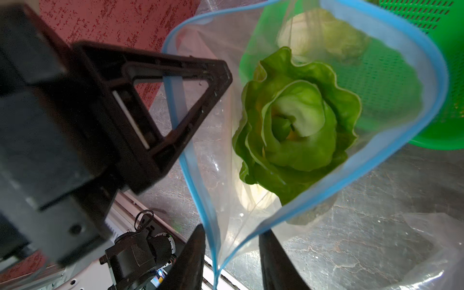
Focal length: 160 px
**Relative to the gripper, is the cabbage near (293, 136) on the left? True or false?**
false

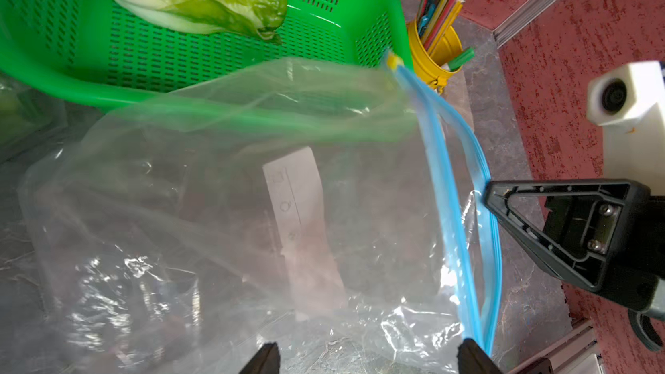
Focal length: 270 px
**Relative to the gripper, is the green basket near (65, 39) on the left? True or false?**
true

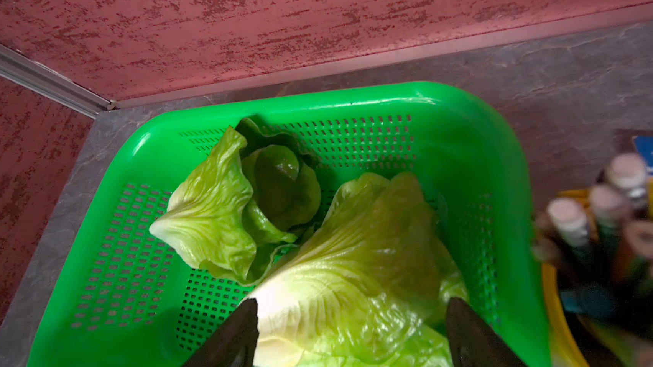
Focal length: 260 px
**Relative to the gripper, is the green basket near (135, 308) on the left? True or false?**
true

